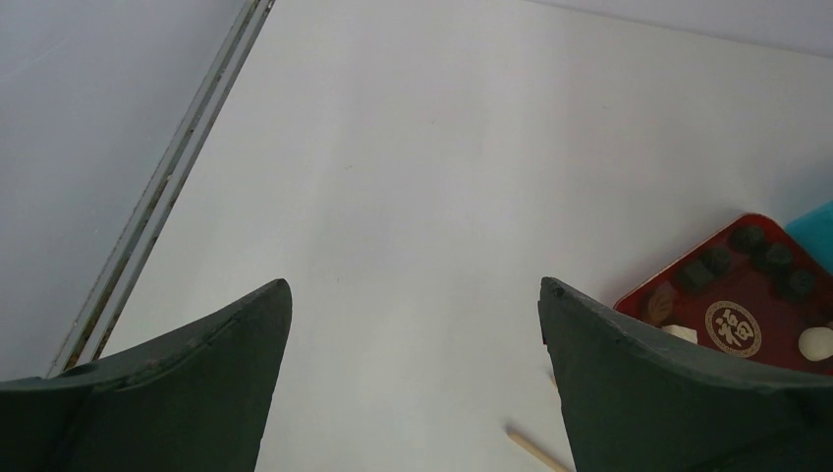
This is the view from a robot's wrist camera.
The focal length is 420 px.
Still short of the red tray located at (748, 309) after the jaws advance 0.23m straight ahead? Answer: No.
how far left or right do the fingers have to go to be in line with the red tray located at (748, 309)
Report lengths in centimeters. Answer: Right: 33.1cm.
